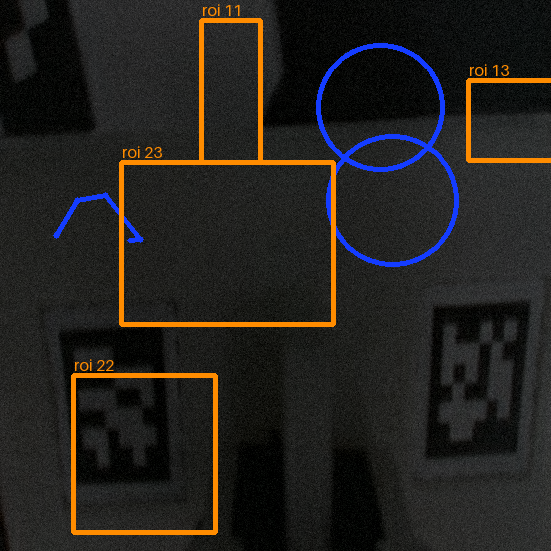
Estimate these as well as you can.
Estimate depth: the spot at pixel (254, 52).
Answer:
10.4 cm.
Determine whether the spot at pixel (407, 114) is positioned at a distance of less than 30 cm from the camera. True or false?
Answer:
True.
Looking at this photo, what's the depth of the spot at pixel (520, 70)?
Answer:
10.7 cm.
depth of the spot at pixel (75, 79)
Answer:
10.4 cm.
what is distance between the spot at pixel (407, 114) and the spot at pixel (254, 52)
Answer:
4.4 cm.
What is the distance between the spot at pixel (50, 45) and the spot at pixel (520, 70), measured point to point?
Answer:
12.6 cm.
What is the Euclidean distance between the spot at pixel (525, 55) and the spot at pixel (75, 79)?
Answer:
12.2 cm.
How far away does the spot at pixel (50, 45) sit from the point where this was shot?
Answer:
10.2 cm.
